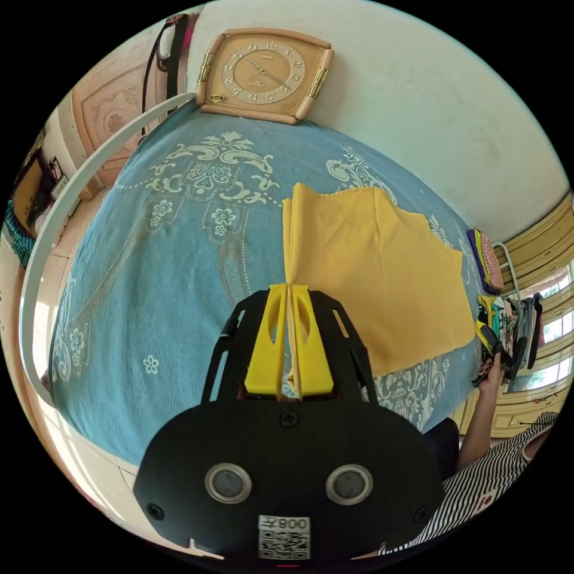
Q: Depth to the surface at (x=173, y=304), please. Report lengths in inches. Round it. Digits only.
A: 8
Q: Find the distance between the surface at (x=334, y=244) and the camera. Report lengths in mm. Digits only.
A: 295
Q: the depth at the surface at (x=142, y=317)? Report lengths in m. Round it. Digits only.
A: 0.18
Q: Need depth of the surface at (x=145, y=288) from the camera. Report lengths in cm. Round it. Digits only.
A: 19
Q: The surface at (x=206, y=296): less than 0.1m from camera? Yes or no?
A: No
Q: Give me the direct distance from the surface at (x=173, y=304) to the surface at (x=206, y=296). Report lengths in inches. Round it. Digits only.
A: 2
